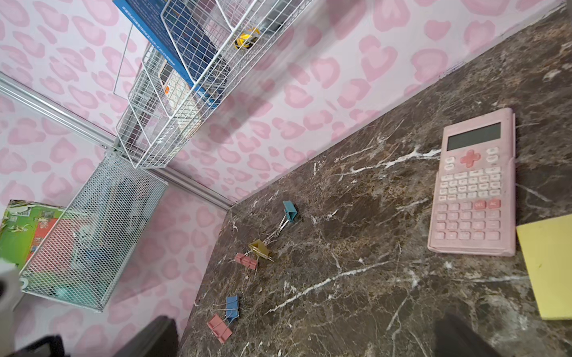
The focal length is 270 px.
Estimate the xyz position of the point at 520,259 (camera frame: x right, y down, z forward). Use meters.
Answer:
(0.217, 0.069, 0.237)

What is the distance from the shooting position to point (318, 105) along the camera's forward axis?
22.89 inches

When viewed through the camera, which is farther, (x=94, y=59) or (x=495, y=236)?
(x=94, y=59)

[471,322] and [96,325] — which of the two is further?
[96,325]

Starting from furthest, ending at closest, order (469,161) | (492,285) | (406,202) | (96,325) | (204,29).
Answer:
1. (96,325)
2. (204,29)
3. (406,202)
4. (469,161)
5. (492,285)

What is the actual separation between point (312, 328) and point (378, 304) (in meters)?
0.119

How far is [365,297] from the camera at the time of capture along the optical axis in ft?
1.156

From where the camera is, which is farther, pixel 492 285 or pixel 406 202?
pixel 406 202

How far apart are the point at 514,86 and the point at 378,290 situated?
29.4 cm

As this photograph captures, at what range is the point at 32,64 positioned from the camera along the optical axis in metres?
0.698

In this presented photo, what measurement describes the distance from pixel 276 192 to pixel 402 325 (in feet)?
1.569

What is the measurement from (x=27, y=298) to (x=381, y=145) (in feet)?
2.839

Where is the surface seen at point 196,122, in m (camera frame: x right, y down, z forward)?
(-0.162, -0.095, 0.504)

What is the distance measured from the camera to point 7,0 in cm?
57.6

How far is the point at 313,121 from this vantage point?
2.042ft

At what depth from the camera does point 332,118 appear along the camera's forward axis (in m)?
0.599

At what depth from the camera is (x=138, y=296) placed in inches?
31.46

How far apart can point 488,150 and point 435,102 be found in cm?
14.7

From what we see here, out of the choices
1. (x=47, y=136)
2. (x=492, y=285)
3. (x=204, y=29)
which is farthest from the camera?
(x=47, y=136)

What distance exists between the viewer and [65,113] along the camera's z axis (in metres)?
0.794

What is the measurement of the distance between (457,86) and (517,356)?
0.330 metres

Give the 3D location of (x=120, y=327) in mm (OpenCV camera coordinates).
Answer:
(-443, 376, 755)

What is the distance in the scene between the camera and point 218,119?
2.293 ft
